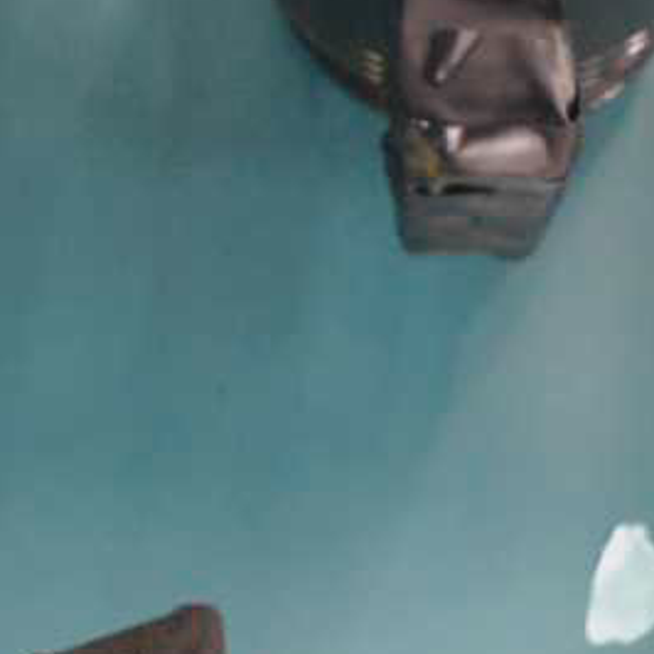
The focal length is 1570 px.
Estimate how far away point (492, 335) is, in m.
0.240
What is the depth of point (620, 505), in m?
0.239
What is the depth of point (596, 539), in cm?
23.9
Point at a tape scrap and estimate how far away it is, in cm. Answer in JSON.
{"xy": [630, 583], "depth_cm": 23.9}
